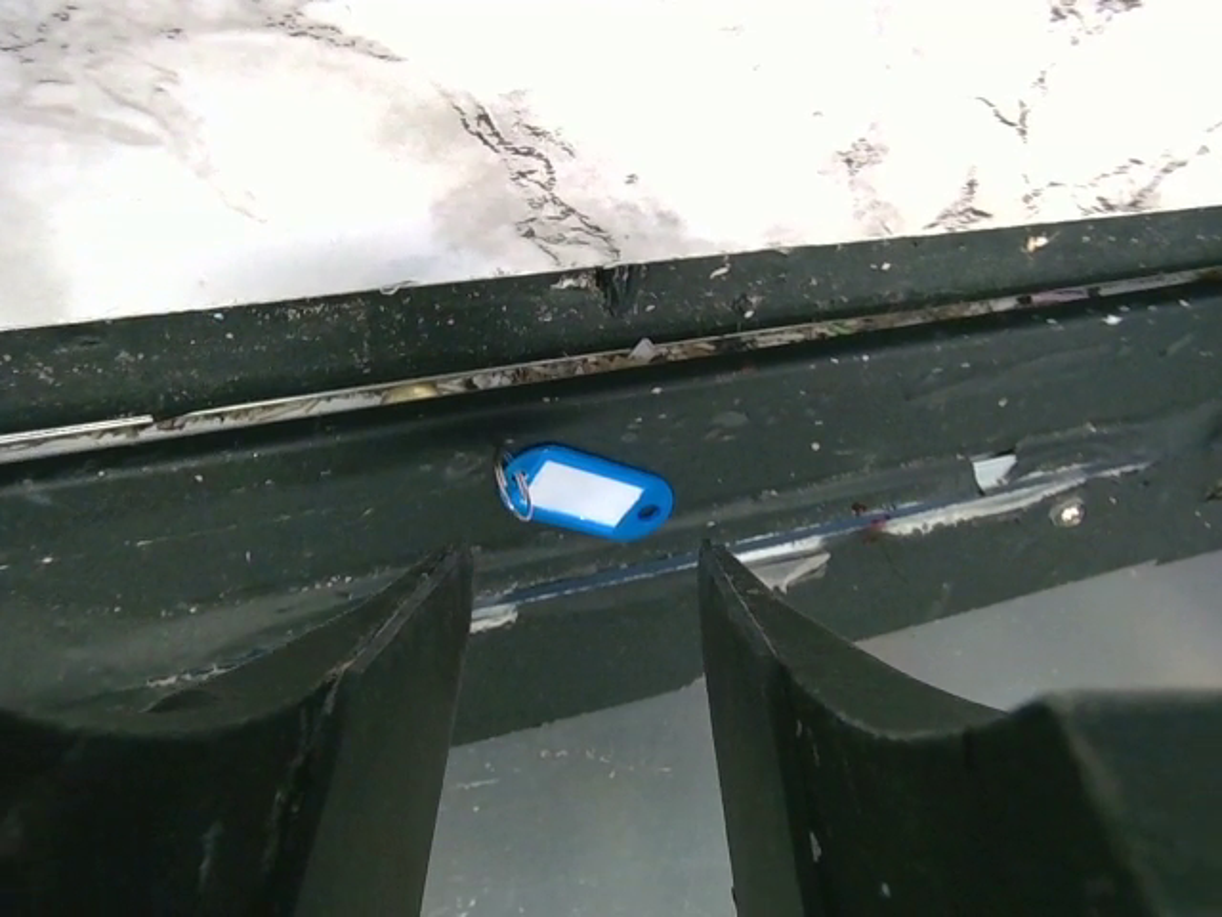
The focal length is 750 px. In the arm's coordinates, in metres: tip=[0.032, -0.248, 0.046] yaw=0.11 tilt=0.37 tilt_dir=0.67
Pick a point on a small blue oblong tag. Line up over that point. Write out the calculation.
Small blue oblong tag: at (554, 486)
Where the gripper would land: (538, 449)
Offset right in the image ≈ 0.003 m
Offset up in the image ≈ -0.012 m
Image right, in the arm's axes = (cos(yaw), sin(yaw)) = (cos(0.11), sin(0.11)) = (0.994, 0.110)
Image up, in the arm's axes = (-sin(yaw), cos(yaw)) = (-0.110, 0.994)
Move = offset right * image right + offset up * image up = 0.003 * (0.994, 0.110) + (-0.012) * (-0.110, 0.994) = (0.004, -0.012) m
Goal = tip + move = (0.032, -0.248) + (0.004, -0.012) = (0.036, -0.260) m
Length of the move = sqrt(0.004^2 + (-0.012)^2) = 0.013 m
Lined up already (within 0.02 m)? 0.013 < 0.02, so yes
